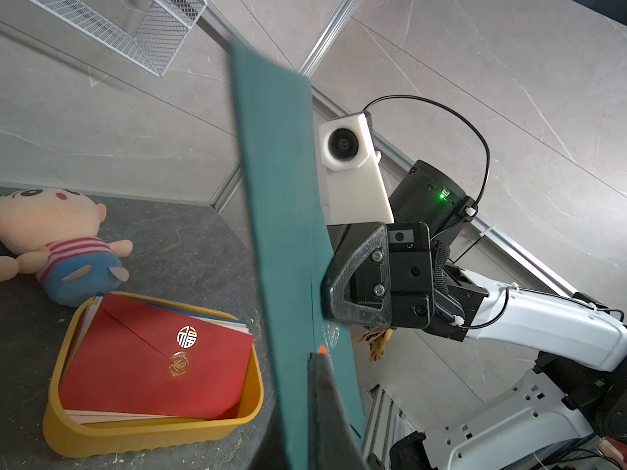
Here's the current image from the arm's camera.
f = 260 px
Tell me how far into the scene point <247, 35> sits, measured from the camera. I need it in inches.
around 23 in
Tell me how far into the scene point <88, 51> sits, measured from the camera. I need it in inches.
around 16 in
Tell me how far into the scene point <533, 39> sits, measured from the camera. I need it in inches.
around 23 in
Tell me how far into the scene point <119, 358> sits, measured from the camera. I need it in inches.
around 12 in
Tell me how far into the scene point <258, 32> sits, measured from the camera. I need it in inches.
around 24 in
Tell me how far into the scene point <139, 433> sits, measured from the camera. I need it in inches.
around 10 in
